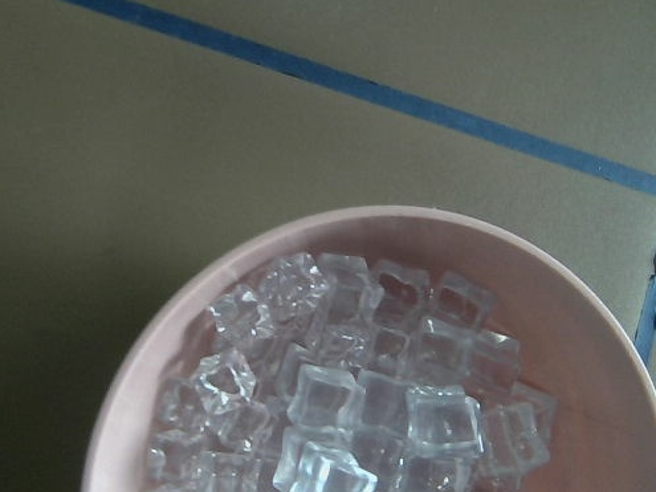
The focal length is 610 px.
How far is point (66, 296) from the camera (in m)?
0.286
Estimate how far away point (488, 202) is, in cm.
30.9
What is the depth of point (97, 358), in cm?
28.7
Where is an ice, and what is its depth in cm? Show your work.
Location: (328, 398)
Edge pixels: (295, 394), (362, 404)
Span in the image = sqrt((362 - 295)**2 + (404 - 394)**2) = 68 px
Physical span ~ 2.7 cm
Distance = focal length * physical span / span in the image = 610 * 2.7 / 68 = 24.2 cm
